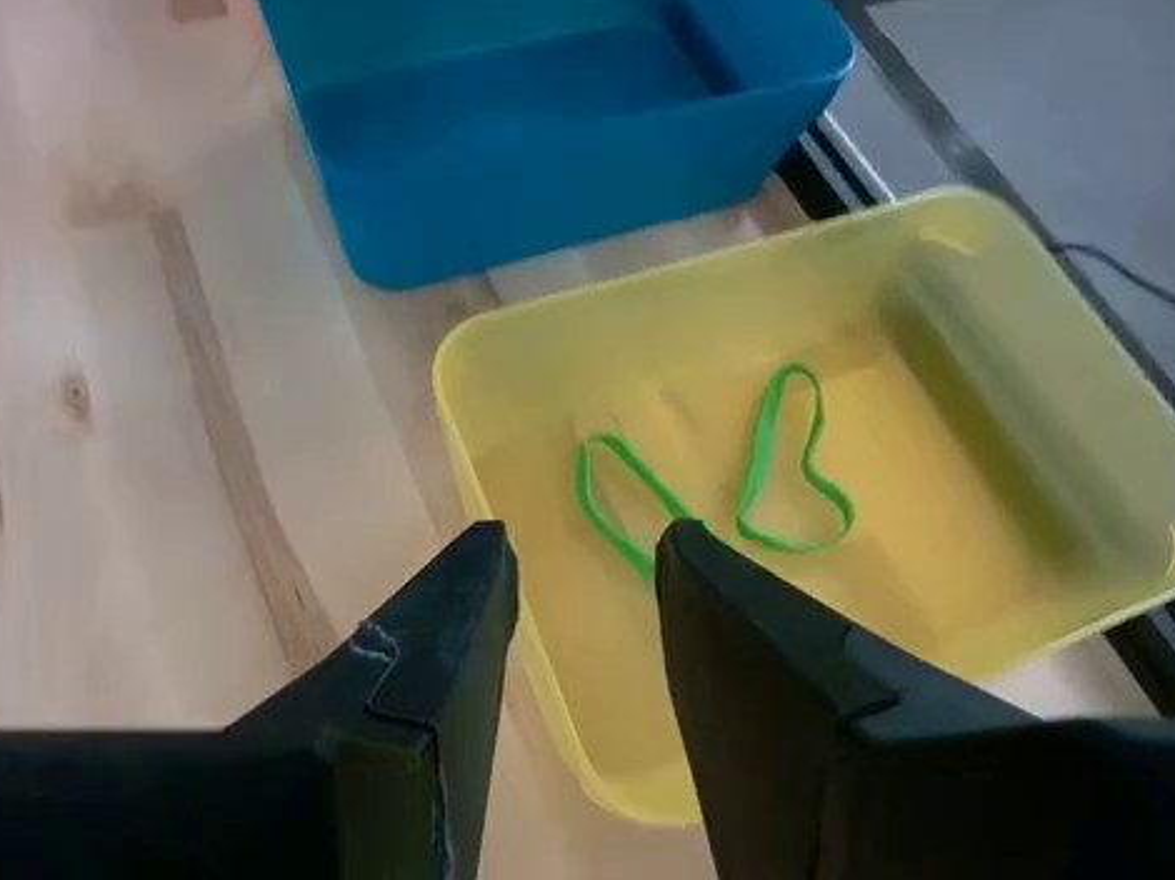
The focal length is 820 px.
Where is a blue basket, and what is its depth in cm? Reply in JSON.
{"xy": [476, 158], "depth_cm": 23.7}
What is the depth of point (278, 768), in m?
0.034
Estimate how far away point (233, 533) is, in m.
0.245
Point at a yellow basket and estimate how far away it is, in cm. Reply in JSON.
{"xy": [1123, 481], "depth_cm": 22.9}
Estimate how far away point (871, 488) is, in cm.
26.8
